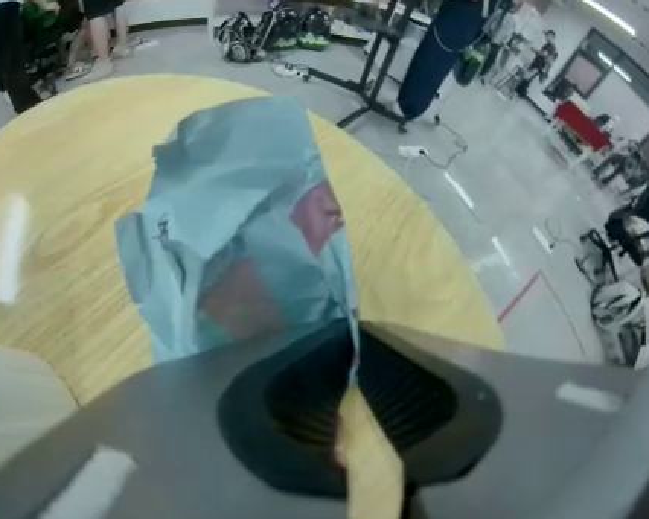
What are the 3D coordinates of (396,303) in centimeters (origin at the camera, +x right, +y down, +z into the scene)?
(4.4, 2.8, 13.8)

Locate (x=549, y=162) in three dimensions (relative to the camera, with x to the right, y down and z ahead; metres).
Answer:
(2.955, -1.122, 2.006)

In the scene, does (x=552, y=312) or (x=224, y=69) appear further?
(x=224, y=69)

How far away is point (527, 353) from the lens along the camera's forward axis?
3.080 feet

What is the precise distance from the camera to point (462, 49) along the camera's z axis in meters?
0.90

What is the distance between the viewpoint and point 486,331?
142 mm

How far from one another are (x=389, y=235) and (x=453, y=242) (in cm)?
5.7

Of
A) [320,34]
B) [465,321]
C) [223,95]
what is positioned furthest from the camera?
[320,34]

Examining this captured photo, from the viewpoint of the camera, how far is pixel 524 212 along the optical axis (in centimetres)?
138.2

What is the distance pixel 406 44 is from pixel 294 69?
3.725 ft

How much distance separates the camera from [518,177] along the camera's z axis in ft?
5.16

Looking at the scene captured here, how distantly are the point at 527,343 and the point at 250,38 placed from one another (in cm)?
282.8

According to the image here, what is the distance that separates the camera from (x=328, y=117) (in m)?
1.28

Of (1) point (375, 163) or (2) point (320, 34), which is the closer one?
(1) point (375, 163)

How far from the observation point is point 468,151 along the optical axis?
1.52m

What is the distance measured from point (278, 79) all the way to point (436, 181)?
4.481 feet

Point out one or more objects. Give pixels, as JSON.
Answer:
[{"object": "wrapper", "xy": [246, 232]}]

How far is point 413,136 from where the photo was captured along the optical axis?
140.6 cm
